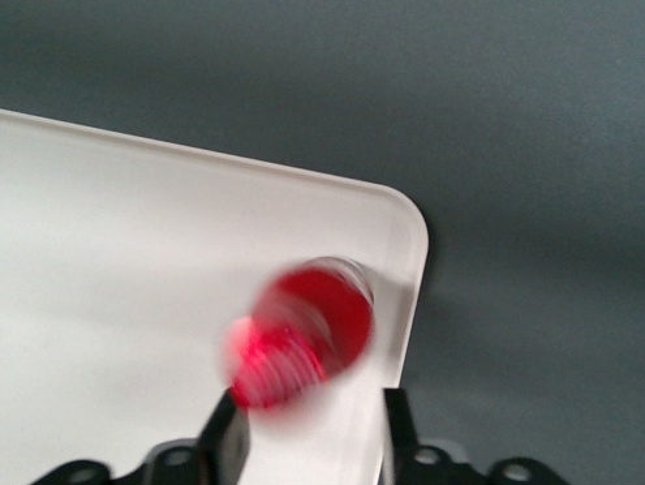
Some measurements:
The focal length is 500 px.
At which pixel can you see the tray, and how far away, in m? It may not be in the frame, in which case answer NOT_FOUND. x=86, y=292, 0.324 meters
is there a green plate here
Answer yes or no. No
